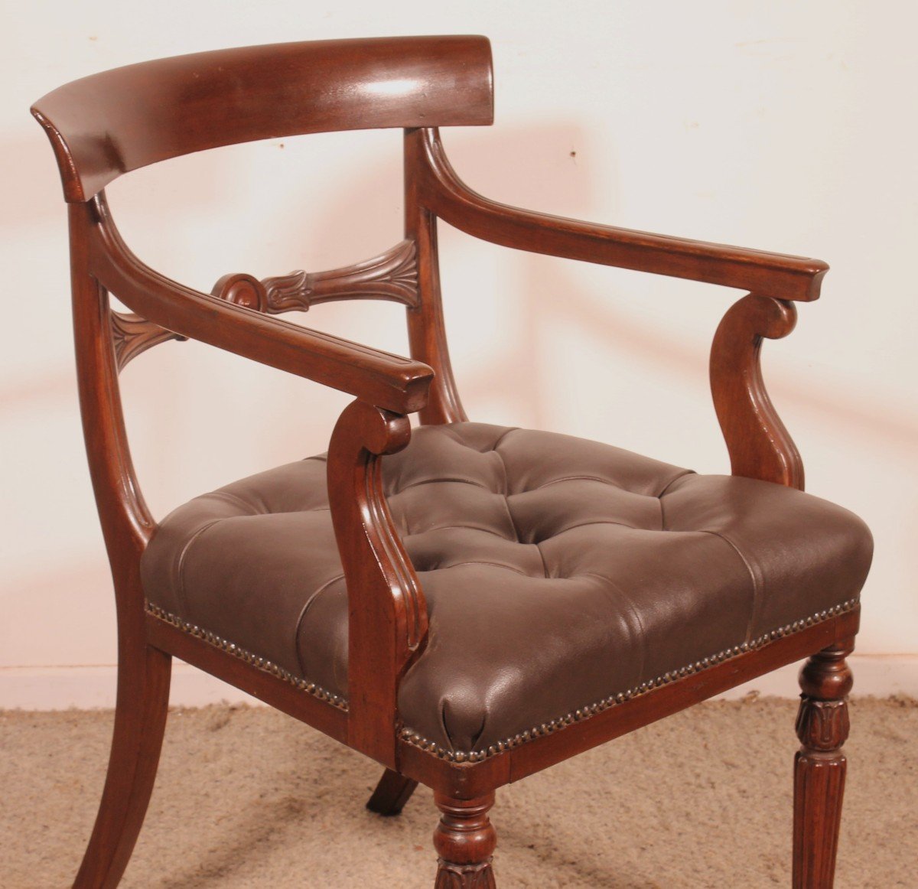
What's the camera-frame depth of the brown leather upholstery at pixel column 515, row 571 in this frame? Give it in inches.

72.8 inches.

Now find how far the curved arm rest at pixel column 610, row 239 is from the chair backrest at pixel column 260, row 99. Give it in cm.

38.2 centimeters.

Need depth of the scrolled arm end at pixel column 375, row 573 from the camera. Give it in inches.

67.1 inches.

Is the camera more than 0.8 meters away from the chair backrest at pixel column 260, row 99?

Yes.

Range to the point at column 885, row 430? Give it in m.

2.677 meters.

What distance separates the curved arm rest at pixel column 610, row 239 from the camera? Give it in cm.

204.6 centimeters.

